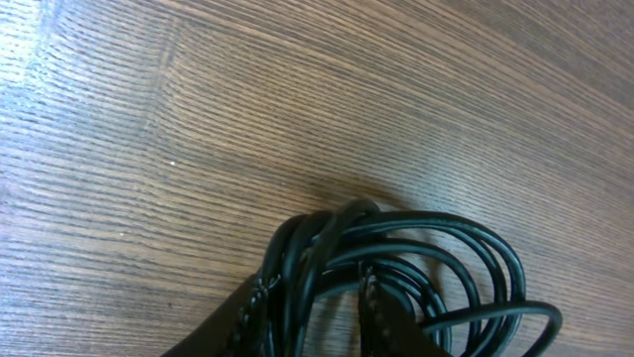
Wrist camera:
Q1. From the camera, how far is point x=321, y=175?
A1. I'd say 5.6 inches.

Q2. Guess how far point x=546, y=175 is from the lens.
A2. Depth: 7.2 inches.

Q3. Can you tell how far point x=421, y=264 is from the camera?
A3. Depth: 6.4 inches.

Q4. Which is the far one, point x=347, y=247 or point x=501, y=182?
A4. Point x=501, y=182 is further.

